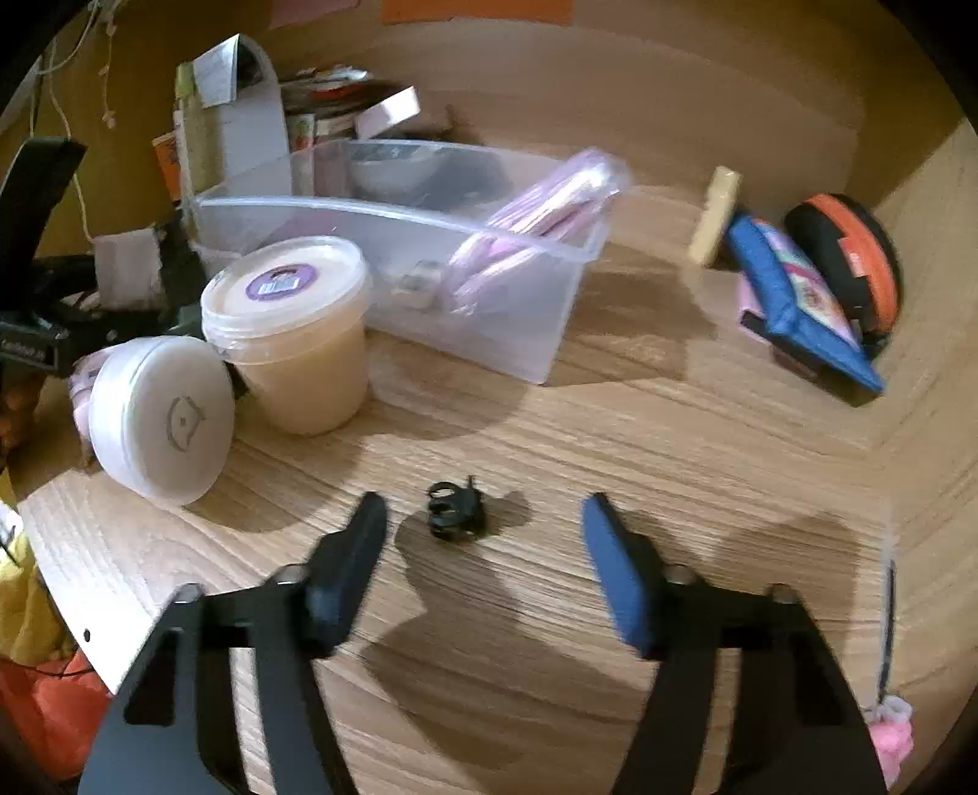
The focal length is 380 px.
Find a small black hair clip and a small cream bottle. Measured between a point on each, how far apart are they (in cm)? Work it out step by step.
Small black hair clip: at (456, 511), depth ≈ 12.4 cm
Small cream bottle: at (716, 214), depth ≈ 26.0 cm
Offset across the image ≈ 30.2 cm
Depth offset = 26.0 − 12.4 = 13.6 cm
Distance = √(offset across the image² + depth offset²) = √(30.2² + 13.6²) = 33.1 cm
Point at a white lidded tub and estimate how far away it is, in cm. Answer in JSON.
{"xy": [162, 416], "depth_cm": 9.3}
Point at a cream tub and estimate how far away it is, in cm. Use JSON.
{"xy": [294, 331], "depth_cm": 10.5}
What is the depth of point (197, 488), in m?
0.11
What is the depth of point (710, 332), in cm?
22.9
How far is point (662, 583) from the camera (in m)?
0.07
